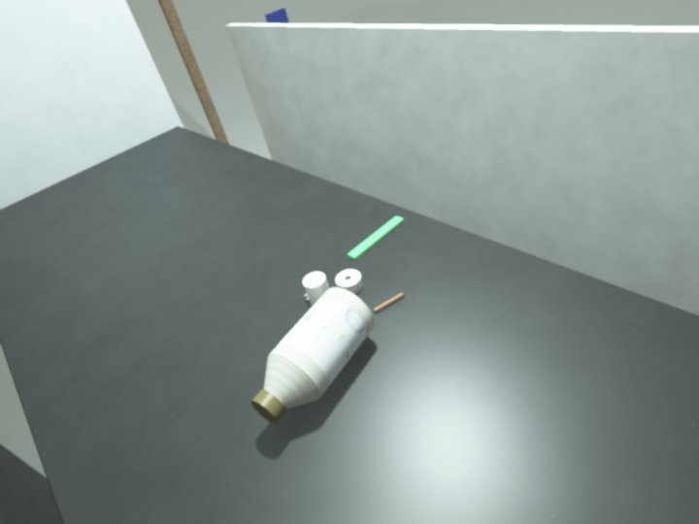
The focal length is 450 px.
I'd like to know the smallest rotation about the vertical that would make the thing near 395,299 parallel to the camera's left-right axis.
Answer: 30 deg
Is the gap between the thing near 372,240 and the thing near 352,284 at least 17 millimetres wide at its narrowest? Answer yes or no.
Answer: Yes
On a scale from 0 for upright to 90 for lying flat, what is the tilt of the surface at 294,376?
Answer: 42 deg
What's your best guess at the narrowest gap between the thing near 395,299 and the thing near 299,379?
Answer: 30 millimetres
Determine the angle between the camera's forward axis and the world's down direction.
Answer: 52 deg
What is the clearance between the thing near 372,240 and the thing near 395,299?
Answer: 93 millimetres
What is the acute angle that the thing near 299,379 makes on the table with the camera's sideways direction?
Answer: 55 deg
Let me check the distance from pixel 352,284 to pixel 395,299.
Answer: 54 millimetres
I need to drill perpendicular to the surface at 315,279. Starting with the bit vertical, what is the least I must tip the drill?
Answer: 0 deg
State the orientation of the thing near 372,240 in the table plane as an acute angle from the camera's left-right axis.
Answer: 45 deg
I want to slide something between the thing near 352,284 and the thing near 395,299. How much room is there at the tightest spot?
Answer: 39 millimetres
